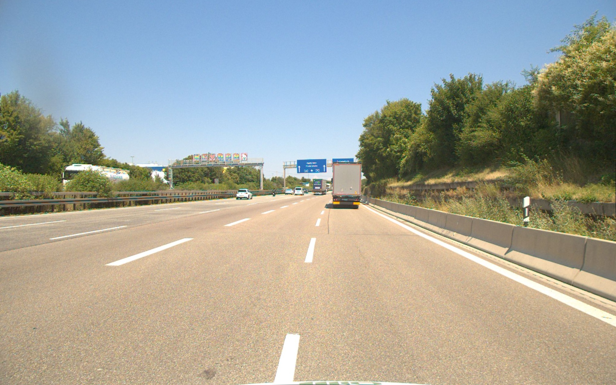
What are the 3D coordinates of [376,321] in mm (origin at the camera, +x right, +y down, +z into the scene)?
(780, 1539, 6331)

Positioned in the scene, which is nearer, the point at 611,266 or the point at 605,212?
the point at 611,266

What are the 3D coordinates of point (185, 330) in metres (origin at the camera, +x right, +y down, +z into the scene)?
(-1.42, 1.50, 5.76)

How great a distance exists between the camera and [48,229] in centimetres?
1917

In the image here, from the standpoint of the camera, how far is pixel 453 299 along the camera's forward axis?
7685 mm

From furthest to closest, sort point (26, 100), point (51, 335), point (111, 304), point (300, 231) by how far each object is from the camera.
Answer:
point (26, 100), point (300, 231), point (111, 304), point (51, 335)

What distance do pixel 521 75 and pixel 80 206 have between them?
1118 inches

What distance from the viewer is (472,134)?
2276cm

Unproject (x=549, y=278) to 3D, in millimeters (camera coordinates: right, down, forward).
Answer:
(4482, 1605, 9837)

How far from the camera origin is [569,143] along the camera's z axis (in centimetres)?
1641

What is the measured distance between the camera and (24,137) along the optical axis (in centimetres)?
6629

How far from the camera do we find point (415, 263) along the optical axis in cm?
1163

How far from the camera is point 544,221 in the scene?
39.6 feet

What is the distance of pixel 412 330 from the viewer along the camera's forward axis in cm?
589

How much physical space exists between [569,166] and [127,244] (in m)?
12.9

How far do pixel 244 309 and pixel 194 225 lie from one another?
1616 cm

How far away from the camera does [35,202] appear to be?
28497 millimetres

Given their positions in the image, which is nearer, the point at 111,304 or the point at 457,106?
the point at 111,304

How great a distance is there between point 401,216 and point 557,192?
668 inches

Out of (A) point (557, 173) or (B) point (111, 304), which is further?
(A) point (557, 173)

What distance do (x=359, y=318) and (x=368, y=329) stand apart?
0.45 meters

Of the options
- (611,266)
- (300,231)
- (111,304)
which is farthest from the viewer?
(300,231)

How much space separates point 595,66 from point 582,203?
4143 millimetres
